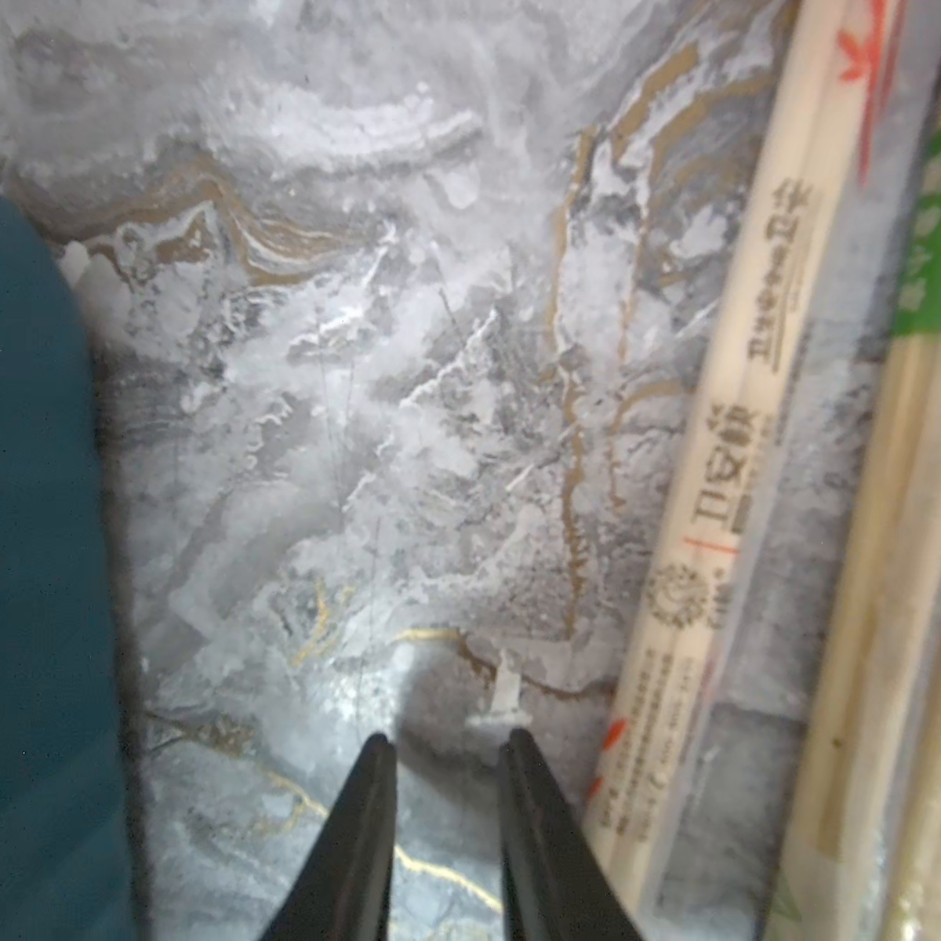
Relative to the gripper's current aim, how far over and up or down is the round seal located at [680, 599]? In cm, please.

Right by 3.6 cm; up by 3.2 cm

